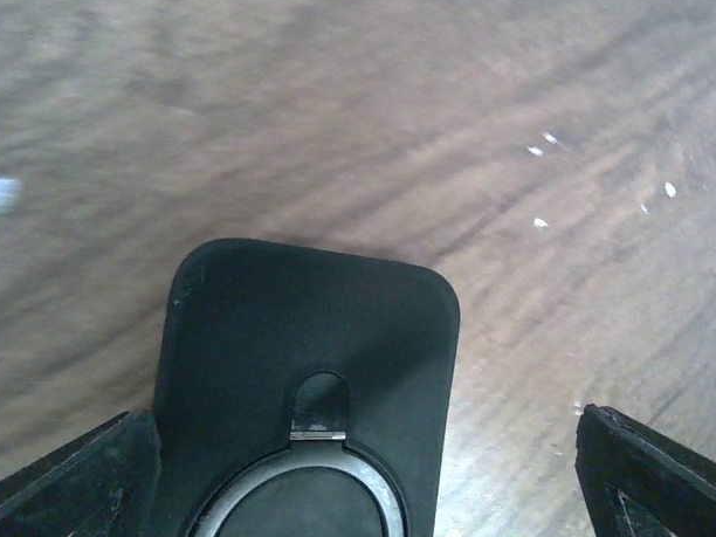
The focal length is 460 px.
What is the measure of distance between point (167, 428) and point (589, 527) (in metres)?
0.148

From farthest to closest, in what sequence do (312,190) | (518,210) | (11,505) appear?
(518,210)
(312,190)
(11,505)

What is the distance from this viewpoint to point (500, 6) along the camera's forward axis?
14.7cm

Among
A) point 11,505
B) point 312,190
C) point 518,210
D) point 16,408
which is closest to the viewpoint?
point 11,505

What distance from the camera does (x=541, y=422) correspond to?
151mm

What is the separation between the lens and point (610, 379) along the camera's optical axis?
0.164 m

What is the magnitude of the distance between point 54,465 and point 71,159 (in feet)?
0.215

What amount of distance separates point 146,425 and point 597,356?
5.73 inches

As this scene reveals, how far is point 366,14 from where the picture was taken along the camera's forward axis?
5.09 inches

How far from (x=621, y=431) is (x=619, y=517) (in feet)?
0.054

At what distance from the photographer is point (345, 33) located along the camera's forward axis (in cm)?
12.7

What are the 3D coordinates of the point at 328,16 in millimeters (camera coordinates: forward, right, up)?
(125, -8, 69)

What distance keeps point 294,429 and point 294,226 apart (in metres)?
0.051

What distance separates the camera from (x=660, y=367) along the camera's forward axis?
0.174 meters

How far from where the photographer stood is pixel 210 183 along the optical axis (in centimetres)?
11.3

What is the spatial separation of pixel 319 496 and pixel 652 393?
0.450 feet

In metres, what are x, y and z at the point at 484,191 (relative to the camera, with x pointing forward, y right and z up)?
(0.144, 0.040, 0.024)

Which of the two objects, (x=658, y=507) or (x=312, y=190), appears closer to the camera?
(x=658, y=507)

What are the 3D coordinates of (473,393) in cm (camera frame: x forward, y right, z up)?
(14.1, 3.6, -3.9)

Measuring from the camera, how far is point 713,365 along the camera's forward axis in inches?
7.34

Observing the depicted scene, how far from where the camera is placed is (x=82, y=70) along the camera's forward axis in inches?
4.05

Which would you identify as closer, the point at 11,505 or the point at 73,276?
the point at 11,505

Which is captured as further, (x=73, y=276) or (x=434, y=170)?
(x=434, y=170)
